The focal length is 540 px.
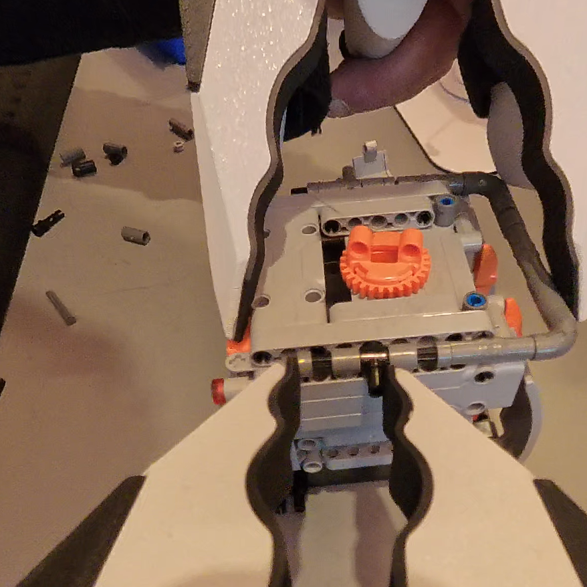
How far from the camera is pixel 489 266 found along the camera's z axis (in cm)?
18.3

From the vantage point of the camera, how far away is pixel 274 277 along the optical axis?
17.8 cm

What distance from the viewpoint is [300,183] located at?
404 millimetres

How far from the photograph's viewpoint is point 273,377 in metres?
0.122

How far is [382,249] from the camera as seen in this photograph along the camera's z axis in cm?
18.5

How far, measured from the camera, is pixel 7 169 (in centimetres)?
41.8
